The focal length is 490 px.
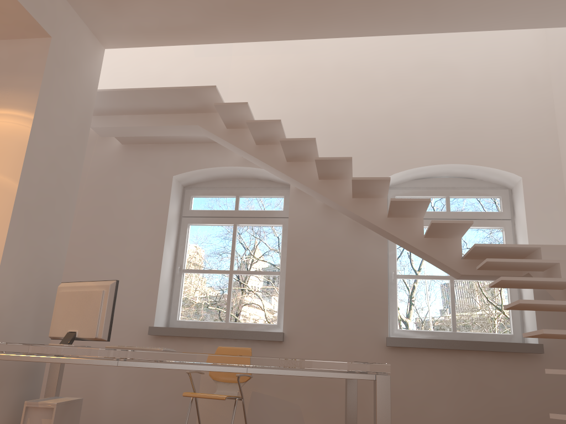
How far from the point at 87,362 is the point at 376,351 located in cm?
273

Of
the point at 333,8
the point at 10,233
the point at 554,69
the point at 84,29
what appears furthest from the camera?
the point at 554,69

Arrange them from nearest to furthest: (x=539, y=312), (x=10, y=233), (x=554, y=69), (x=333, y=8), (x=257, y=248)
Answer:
1. (x=10, y=233)
2. (x=333, y=8)
3. (x=539, y=312)
4. (x=554, y=69)
5. (x=257, y=248)

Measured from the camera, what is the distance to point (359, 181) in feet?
12.8

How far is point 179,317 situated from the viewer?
17.3 feet

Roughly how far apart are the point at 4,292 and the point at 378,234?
3.23m

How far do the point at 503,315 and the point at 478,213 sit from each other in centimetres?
206

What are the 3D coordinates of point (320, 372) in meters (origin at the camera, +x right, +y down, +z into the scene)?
(0.20, 0.87, 2.65)

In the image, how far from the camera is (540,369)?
4.28 meters

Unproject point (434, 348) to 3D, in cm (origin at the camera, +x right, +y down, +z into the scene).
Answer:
(136, 122, 438)

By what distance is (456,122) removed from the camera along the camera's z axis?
509 centimetres

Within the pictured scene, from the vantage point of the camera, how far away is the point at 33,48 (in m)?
3.71

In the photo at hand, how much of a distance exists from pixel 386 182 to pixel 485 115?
1890 mm

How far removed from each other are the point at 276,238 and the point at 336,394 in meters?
3.06

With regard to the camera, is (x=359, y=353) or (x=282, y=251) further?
(x=282, y=251)

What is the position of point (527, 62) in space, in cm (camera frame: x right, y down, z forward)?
(258, -159, 518)

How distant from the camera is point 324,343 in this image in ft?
15.1

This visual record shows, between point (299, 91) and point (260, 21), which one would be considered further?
point (299, 91)

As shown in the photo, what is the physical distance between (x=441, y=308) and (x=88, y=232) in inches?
179

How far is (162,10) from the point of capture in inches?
156

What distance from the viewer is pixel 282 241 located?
5.31 meters

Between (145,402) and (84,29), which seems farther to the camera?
(145,402)

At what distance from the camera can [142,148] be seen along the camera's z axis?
5.53 metres
